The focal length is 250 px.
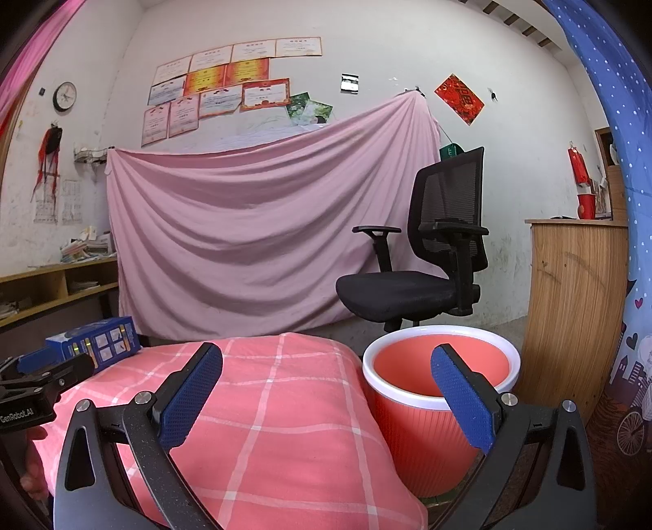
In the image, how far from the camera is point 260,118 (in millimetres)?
1121

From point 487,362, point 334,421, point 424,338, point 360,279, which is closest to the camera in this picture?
point 334,421

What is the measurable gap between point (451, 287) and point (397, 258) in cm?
51.7

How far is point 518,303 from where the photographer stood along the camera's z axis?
140.3 centimetres

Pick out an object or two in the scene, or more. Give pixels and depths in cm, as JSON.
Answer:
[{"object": "coral bin", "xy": [432, 404], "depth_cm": 25.2}]

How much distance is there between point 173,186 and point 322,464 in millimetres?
1317

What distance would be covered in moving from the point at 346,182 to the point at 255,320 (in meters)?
0.794

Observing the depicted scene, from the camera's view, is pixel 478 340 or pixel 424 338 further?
pixel 424 338

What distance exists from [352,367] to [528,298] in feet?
5.919

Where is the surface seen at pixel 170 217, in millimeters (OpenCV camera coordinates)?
(-760, -276, 1062)

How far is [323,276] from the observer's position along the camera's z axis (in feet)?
3.889

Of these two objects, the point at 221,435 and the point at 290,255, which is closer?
the point at 221,435

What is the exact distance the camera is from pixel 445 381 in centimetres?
9.0

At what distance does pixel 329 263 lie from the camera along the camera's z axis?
3.903ft

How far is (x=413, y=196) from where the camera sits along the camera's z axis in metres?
1.058

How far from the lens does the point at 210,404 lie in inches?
9.72

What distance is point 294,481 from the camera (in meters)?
0.141

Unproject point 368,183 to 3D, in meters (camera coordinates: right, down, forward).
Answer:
(0.225, -0.440, 1.177)
